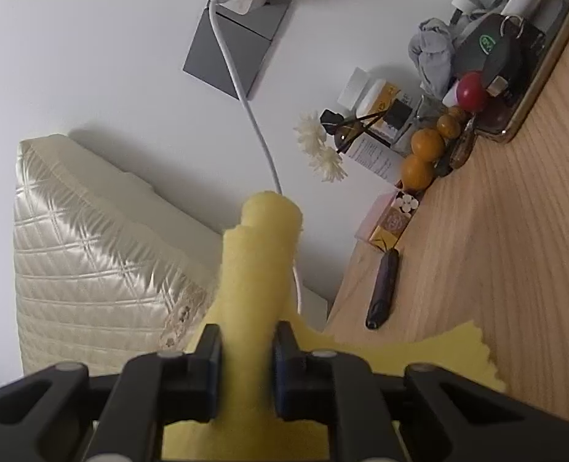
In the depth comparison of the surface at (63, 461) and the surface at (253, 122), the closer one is the surface at (63, 461).
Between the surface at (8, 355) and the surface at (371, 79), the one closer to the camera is the surface at (371, 79).
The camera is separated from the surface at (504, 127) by 24 centimeters.
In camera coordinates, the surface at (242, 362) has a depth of 12 centimeters.
